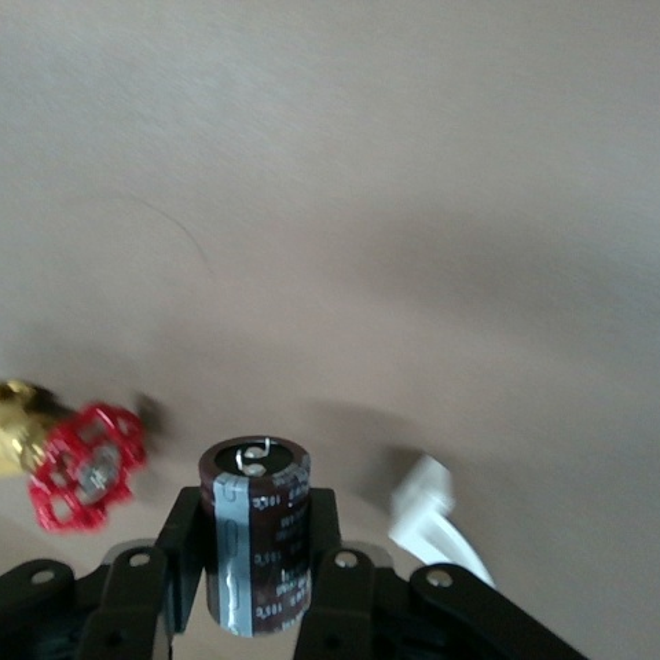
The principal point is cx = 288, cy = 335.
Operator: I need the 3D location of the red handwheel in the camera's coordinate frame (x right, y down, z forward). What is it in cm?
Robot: (-8.0, 3.9, 18.4)
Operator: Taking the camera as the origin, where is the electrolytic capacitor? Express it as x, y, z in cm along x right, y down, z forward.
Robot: (-0.9, 4.8, 13.1)
